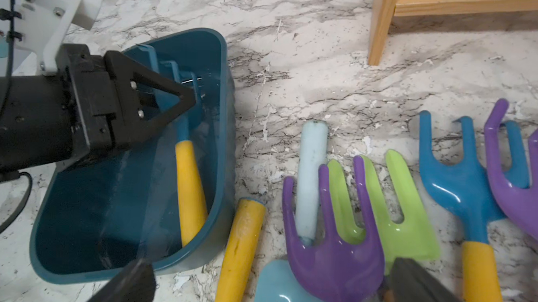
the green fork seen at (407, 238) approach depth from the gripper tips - 0.08 m
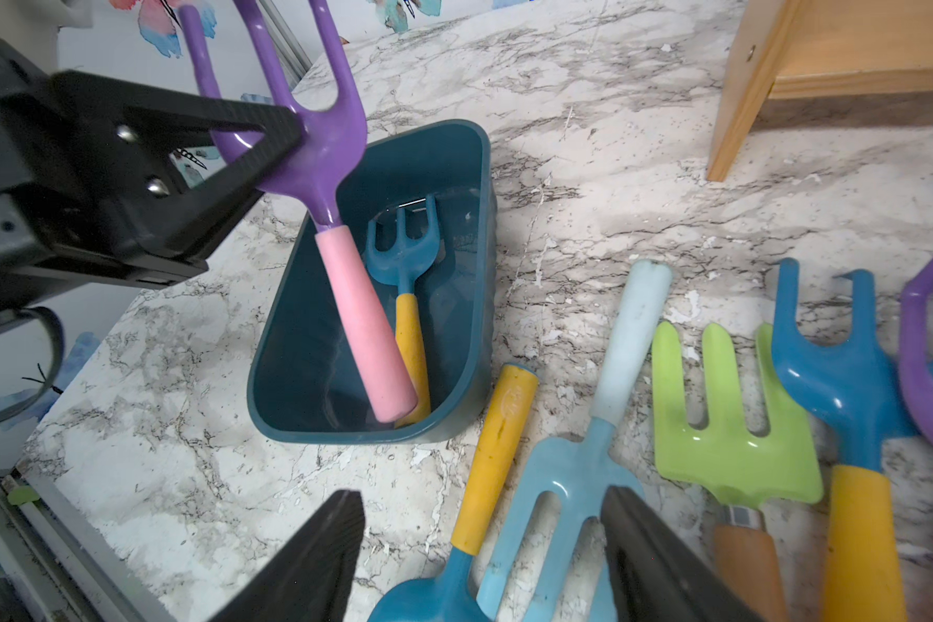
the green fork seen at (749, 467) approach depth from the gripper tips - 0.06 m
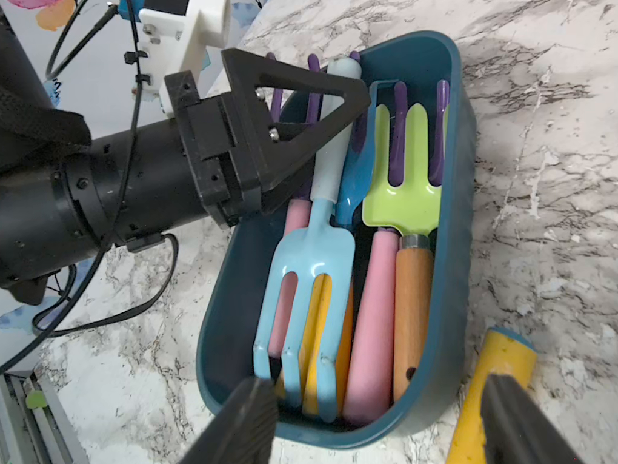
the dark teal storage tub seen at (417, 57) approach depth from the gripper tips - 0.24 m
